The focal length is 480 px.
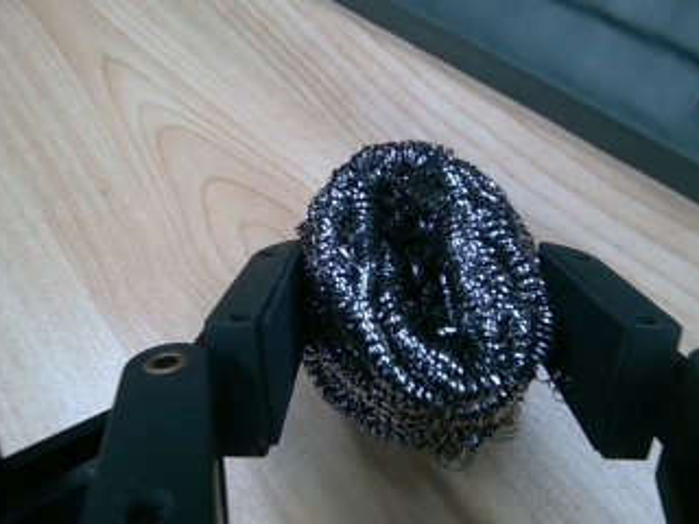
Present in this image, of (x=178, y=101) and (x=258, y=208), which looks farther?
(x=178, y=101)

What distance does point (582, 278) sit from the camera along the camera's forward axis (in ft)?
0.269

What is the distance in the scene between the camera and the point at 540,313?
83mm

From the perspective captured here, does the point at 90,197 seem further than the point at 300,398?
Yes

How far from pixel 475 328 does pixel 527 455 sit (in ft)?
0.163

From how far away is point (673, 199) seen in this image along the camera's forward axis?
0.449ft

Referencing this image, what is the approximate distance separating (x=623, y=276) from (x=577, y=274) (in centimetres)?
5.6

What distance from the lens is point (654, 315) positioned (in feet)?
0.227

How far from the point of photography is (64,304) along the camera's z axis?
0.138 meters

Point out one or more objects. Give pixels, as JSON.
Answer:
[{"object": "steel scourer", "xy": [422, 317]}]

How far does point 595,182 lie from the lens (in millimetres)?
142

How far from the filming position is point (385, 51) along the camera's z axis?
0.573ft

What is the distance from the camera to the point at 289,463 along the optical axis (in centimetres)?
11.3

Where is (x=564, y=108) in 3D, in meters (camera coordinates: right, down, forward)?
(0.069, -0.049, 0.147)

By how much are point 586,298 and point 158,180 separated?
0.131 meters

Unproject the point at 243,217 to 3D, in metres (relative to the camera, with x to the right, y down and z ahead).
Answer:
(-0.032, -0.014, 0.146)

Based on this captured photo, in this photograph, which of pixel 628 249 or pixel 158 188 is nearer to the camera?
pixel 628 249

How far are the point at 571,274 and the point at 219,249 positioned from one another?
0.319ft
